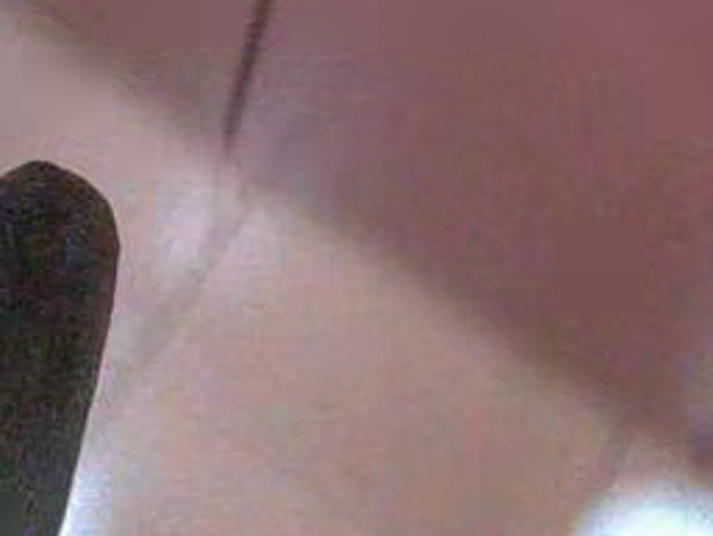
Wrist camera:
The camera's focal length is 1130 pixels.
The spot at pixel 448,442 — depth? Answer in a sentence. From where the picture was taken, the spot at pixel 448,442 is about 0.723 meters away.
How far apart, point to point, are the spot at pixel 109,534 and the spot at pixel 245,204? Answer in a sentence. Going straight from the spot at pixel 109,534 to the spot at pixel 245,204 covers 0.217 meters.
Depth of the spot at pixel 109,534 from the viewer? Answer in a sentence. Relative to the camera, the spot at pixel 109,534 sits at a depth of 0.675 meters.
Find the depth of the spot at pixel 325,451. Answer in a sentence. The z-distance from the camera to the spot at pixel 325,451 is 0.708 meters.
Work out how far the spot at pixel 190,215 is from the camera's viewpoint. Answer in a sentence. From where the picture was taken, the spot at pixel 190,215 is about 0.720 meters away.
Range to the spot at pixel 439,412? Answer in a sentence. In camera coordinates, the spot at pixel 439,412 has a depth of 0.726 meters.
